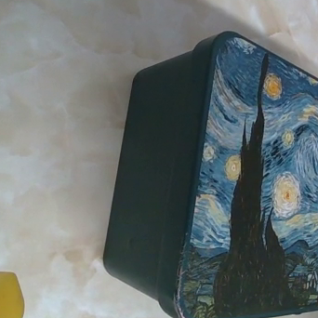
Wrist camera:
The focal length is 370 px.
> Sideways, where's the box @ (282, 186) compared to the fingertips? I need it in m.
Right by 0.039 m
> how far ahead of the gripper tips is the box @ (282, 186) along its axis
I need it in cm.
9.1 cm
